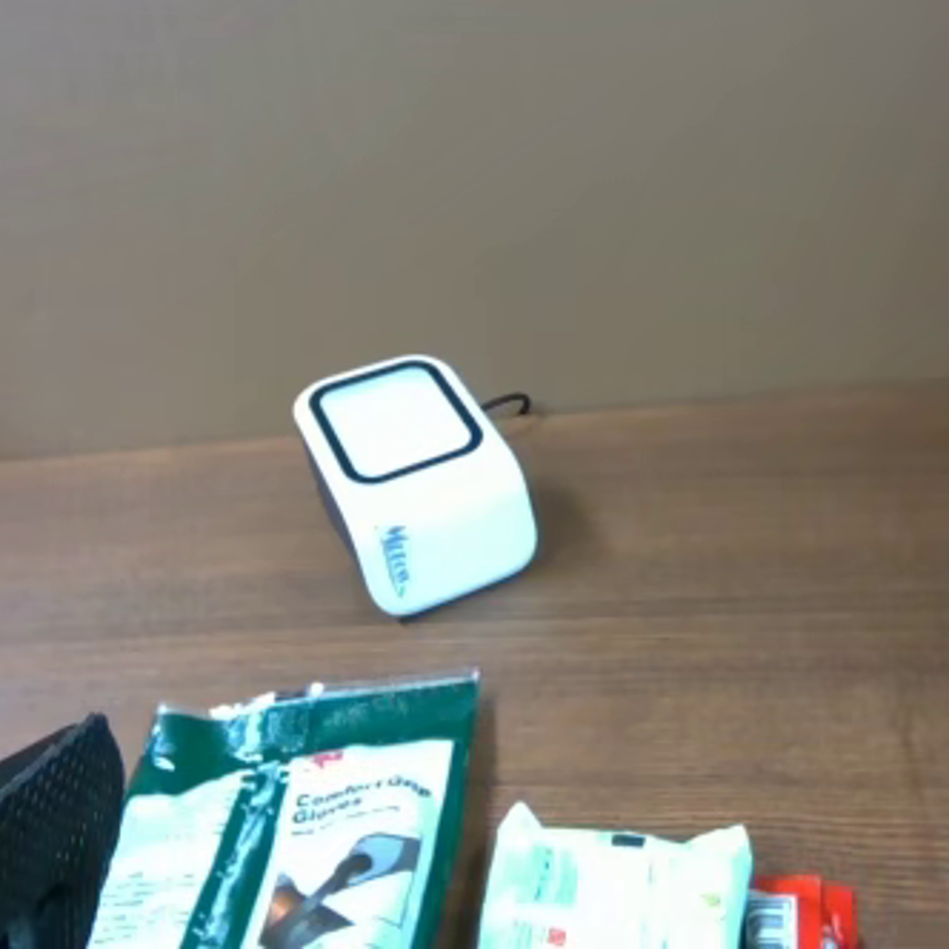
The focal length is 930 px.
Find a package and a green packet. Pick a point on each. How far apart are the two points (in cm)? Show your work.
Package: at (593, 890), depth ≈ 26.8 cm
Green packet: at (295, 796), depth ≈ 32.9 cm
Offset across the image ≈ 10.4 cm
Depth offset = 32.9 - 26.8 = 6.1 cm
Total distance = √(offset across the image² + depth offset²) = √(10.4² + 6.1²) = 12.1 cm
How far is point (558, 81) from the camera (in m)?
0.55
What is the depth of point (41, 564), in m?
0.54
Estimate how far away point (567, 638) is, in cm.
41.6
